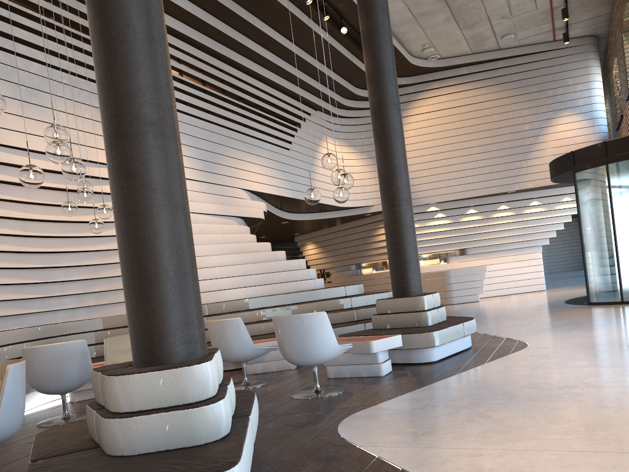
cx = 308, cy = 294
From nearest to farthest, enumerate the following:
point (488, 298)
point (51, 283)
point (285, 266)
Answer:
1. point (51, 283)
2. point (285, 266)
3. point (488, 298)

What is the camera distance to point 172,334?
261cm

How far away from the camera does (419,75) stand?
13.8m

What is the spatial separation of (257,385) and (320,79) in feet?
28.9

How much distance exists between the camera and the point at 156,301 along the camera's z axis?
2.60 metres

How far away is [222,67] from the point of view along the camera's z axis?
9.79m

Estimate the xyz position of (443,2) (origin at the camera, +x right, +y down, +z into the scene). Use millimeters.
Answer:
(2636, -5709, 10577)

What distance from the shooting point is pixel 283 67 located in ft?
36.0

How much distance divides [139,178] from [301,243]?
1626 cm

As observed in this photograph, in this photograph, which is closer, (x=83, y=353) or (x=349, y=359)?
(x=83, y=353)

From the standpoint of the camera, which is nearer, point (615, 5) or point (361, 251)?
point (615, 5)

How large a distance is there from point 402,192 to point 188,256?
433 cm

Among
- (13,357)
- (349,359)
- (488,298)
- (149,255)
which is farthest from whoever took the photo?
(488,298)

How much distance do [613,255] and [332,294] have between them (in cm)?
493

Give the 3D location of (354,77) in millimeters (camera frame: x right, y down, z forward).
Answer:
(1099, -5189, 12965)

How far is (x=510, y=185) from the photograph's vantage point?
539 inches

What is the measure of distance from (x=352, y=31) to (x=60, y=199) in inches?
289

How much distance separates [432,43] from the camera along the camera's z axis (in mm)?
12482

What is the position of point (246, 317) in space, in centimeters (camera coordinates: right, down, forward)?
(-90, 33, 779)

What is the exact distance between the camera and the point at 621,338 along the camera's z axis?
19.3 ft

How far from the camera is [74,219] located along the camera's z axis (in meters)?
6.83

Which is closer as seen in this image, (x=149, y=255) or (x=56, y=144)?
(x=149, y=255)

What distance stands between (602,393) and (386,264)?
12.6 meters
